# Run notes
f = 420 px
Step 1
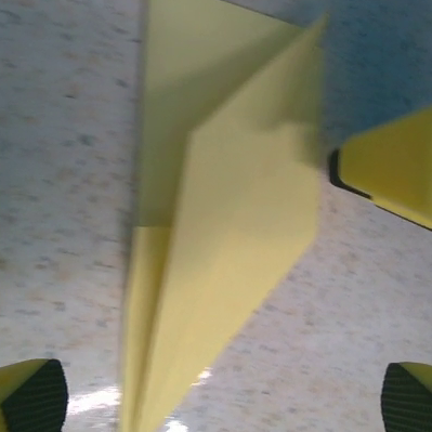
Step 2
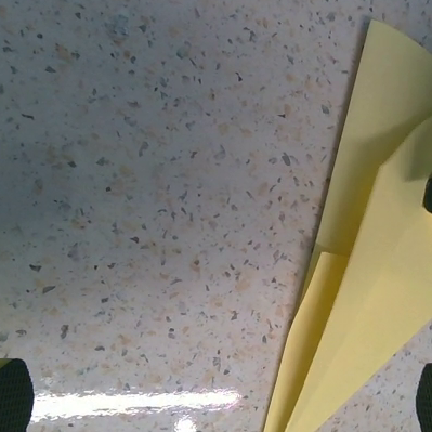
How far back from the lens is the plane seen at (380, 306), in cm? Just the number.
18.5
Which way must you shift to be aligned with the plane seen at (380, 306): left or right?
right
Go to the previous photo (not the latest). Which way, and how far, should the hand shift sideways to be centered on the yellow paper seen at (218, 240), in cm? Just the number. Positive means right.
-0.3
